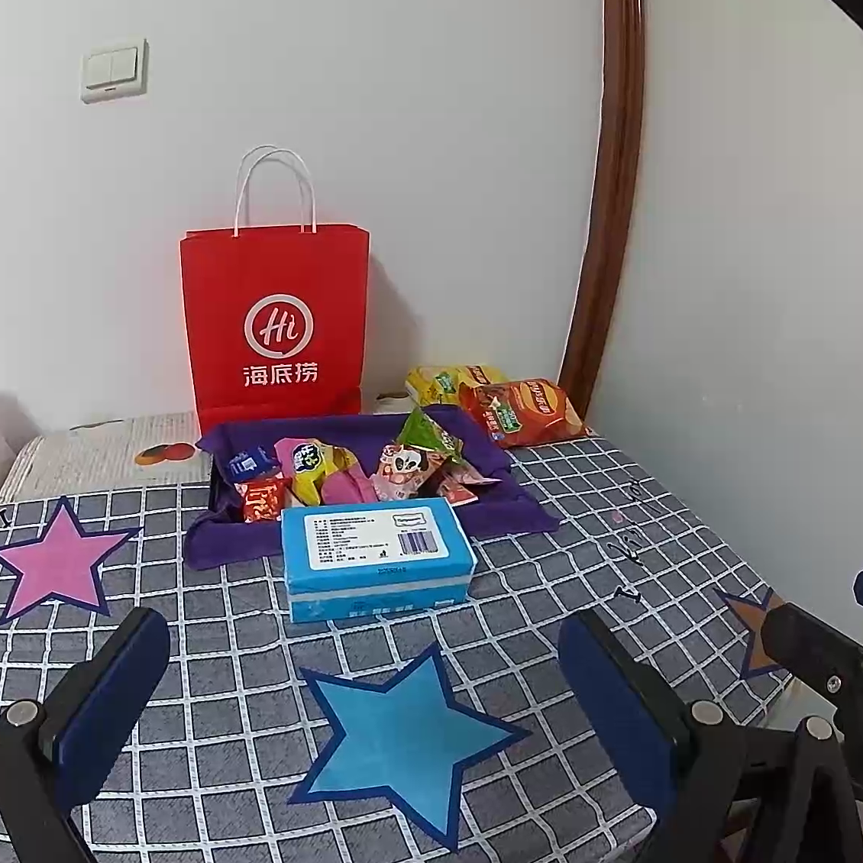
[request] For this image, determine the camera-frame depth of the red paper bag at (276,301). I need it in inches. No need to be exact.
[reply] 21 in
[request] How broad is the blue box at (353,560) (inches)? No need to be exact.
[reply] 4 in
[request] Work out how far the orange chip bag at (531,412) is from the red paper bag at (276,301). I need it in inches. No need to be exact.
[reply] 15 in
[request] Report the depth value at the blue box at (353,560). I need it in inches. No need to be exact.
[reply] 15 in
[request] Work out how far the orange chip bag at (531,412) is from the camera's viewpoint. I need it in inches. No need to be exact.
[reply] 25 in
